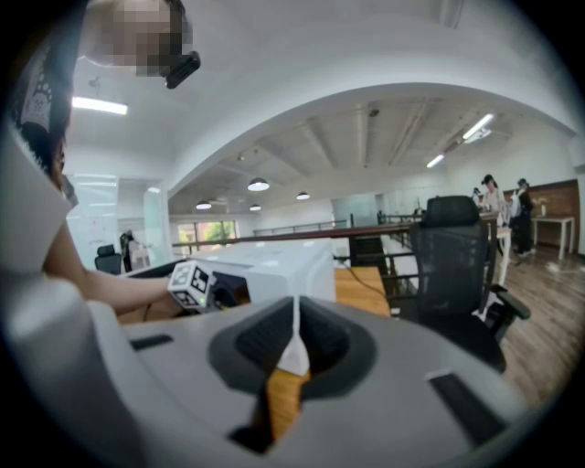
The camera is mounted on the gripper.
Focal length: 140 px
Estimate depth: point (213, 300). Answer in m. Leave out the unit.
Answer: 0.308
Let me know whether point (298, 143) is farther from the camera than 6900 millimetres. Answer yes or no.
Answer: No
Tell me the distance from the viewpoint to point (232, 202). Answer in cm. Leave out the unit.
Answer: 575.5
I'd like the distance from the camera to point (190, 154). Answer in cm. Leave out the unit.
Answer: 178.7
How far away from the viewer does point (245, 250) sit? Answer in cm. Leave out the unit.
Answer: 38.9
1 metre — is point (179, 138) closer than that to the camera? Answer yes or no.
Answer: No
